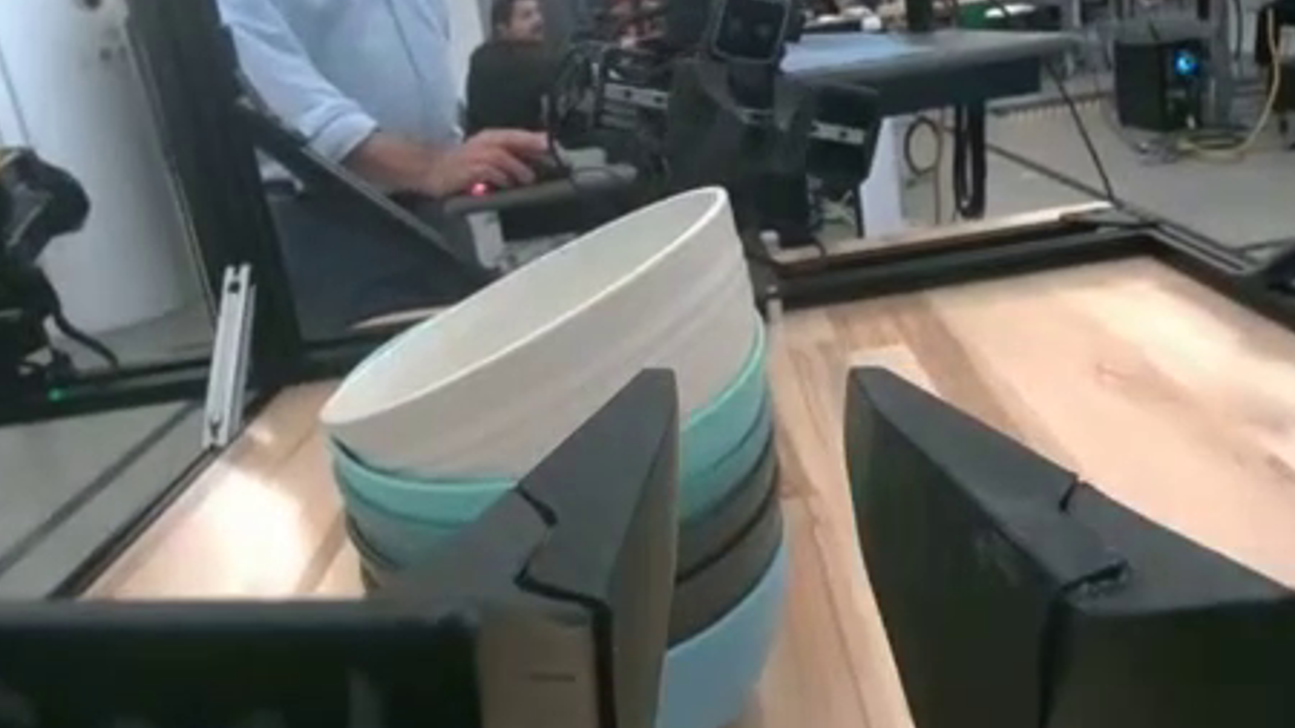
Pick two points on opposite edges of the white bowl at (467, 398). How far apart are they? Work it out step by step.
True size ≈ 12.0 cm
Edges: (365, 462), (746, 271)
Size in the image = √((746 − 365)² + (462 − 271)²) = 426 px
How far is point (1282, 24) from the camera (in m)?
4.457
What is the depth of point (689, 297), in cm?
26.1
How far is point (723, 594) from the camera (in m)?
0.280
